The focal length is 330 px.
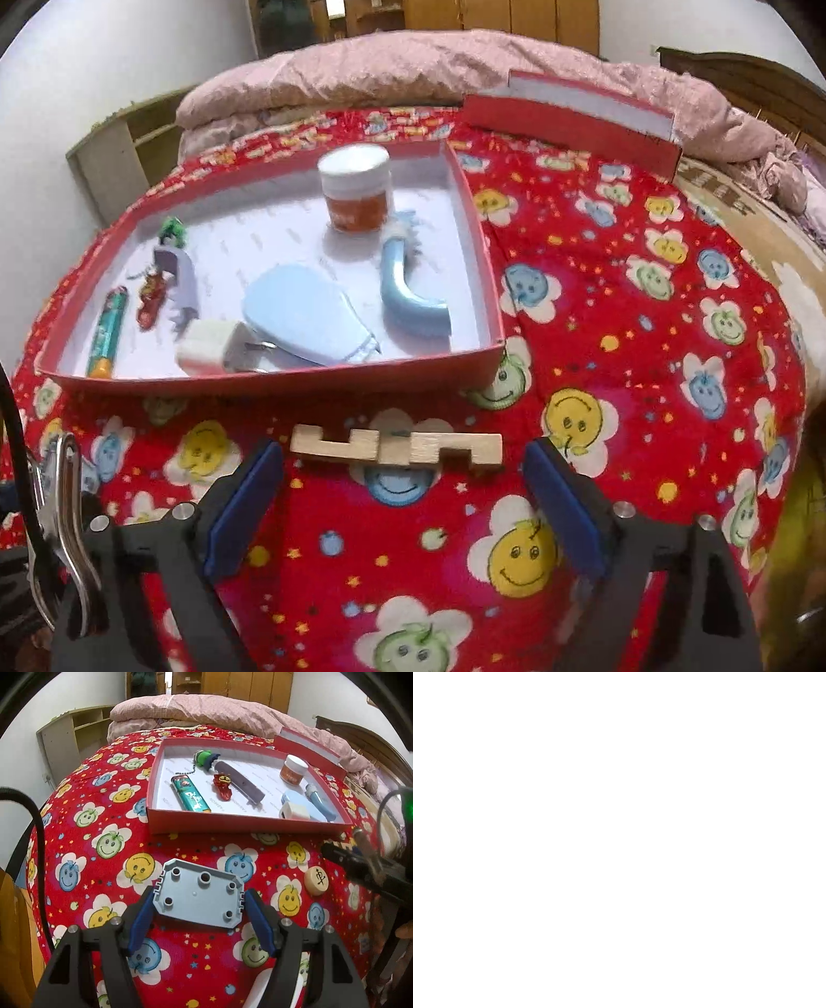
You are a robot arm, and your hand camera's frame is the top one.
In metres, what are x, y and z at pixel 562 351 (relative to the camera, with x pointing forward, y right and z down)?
(0.140, 0.067, 0.007)

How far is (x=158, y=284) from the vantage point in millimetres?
166

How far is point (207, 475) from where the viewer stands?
11.4 cm

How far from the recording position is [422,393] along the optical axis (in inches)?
5.26

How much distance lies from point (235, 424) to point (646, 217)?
0.990ft

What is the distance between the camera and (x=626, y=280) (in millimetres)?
163

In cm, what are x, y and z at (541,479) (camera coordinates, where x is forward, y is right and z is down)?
(9.3, 4.1, 4.5)

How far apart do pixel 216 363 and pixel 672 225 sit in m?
0.31

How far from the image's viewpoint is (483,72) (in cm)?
53.2

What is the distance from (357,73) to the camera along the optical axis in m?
0.55

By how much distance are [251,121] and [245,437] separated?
2.626ft

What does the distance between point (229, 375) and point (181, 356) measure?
38 millimetres

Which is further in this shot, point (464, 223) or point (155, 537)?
point (464, 223)

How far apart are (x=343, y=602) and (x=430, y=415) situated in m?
0.08

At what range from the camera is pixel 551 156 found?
0.913 ft

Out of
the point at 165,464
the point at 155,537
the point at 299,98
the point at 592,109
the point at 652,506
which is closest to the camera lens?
the point at 155,537

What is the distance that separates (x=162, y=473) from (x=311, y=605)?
91 millimetres

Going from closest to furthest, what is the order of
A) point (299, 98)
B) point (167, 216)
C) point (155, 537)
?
point (155, 537) < point (167, 216) < point (299, 98)

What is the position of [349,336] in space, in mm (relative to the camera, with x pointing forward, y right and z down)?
(135, -25, 0)

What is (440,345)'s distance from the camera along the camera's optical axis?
5.70 inches

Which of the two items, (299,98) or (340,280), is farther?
(299,98)

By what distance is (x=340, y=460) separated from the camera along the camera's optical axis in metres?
0.11

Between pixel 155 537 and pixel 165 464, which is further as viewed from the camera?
pixel 165 464
